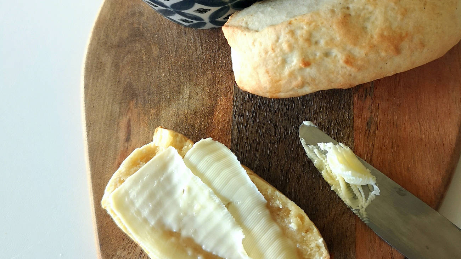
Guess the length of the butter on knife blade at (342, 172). 0.045 meters
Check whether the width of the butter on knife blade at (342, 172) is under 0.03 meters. yep
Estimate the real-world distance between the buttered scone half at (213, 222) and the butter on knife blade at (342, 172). 0.059 meters
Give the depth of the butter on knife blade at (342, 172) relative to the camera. 0.309 meters
